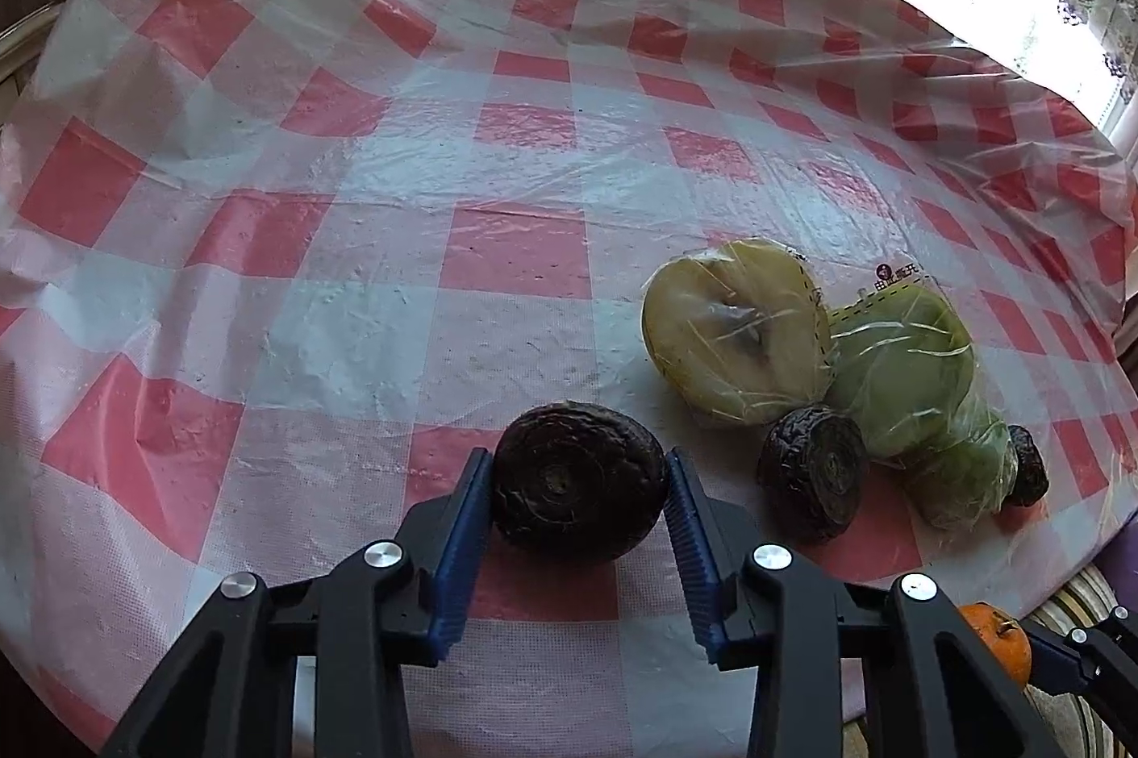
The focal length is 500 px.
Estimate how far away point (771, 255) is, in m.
0.16
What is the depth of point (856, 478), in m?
0.13
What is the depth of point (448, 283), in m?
0.17
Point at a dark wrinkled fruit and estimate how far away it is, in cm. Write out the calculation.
Pixel: (581, 476)
Endpoints: (493, 465), (664, 500)
Size in the image = sqrt((664 - 493)^2 + (500 - 465)^2) = 175 px
Physical size ≈ 4.0 cm
Distance = focal length * physical size / size in the image = 500 * 4.0 / 175 = 11.4 cm
